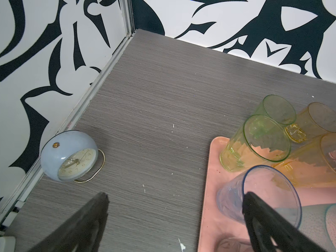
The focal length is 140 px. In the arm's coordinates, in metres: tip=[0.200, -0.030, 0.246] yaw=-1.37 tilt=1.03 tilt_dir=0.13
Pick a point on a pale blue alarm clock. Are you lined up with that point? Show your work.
Pale blue alarm clock: at (69, 156)
Going straight down, the gripper lands at: (159, 211)
Offset right in the picture ≈ -0.162 m
Offset up in the picture ≈ 0.077 m
Picture right, in the arm's axes = (cos(yaw), sin(yaw)) = (cos(-1.37), sin(-1.37)) = (0.199, -0.980)
Picture up, in the arm's axes = (-sin(yaw), cos(yaw)) = (0.980, 0.199)
Move = offset right * picture right + offset up * picture up = -0.162 * (0.199, -0.980) + 0.077 * (0.980, 0.199) = (0.043, 0.174) m
Target = tip + move = (0.200, -0.030) + (0.043, 0.174) = (0.243, 0.144) m
Distance to move = sqrt(0.043^2 + 0.174^2) = 0.179 m
Lined up (within 0.02 m)? 0.179 >= 0.02, so no
